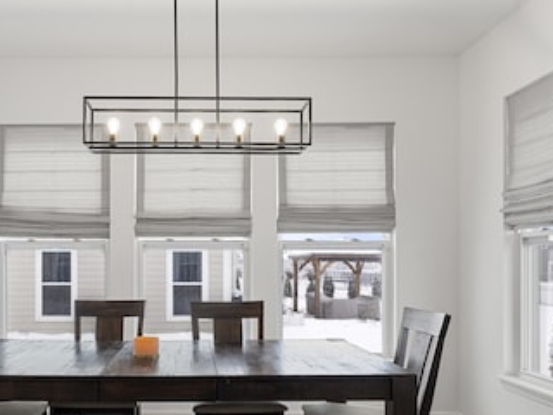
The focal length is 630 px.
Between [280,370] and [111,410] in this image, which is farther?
[111,410]

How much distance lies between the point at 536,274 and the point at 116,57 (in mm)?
3304

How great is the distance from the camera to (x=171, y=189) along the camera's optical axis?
15.9 ft

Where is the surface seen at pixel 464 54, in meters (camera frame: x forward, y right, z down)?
(5.10, 1.37, -1.12)

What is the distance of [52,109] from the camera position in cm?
477

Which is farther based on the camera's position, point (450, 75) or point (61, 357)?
point (450, 75)

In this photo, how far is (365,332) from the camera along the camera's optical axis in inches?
201

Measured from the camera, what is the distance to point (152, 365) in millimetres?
2611

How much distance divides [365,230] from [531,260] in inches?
47.2

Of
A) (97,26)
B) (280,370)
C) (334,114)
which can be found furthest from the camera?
(334,114)

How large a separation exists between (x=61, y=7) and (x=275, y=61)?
172cm

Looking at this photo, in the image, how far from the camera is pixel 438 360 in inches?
109

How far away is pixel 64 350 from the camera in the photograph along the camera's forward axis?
300cm

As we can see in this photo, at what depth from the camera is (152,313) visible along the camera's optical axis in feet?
16.0

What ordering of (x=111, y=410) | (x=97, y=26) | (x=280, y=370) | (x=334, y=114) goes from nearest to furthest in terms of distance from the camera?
(x=280, y=370) < (x=111, y=410) < (x=97, y=26) < (x=334, y=114)

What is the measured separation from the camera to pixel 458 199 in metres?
5.10

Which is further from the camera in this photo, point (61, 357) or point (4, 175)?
point (4, 175)

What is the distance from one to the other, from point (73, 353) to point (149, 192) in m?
2.09

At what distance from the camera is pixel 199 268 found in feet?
16.2

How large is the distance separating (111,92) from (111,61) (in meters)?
0.24

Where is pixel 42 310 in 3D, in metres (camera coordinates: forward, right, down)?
(4.78, -1.85, 0.81)

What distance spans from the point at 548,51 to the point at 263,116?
1978 millimetres

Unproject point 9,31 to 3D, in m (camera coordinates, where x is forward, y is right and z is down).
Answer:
(4.24, -1.82, -1.20)
